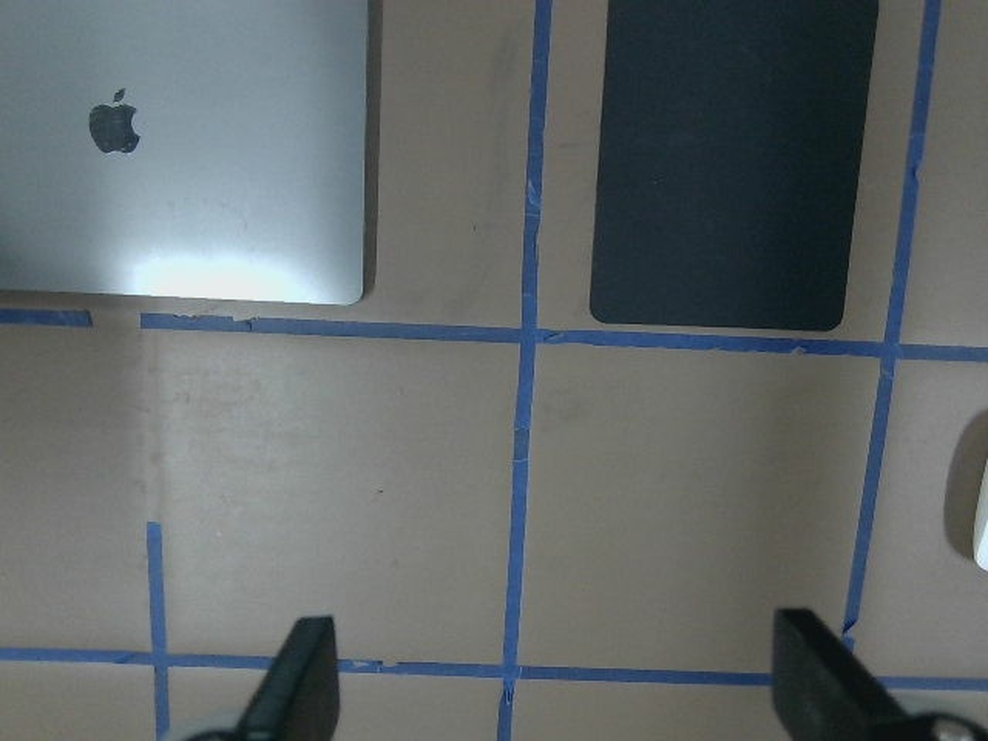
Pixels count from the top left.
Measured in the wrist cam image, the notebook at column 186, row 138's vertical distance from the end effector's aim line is 174mm up.
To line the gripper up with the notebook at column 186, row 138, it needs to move 204mm left.
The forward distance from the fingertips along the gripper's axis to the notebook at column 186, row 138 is 294mm.
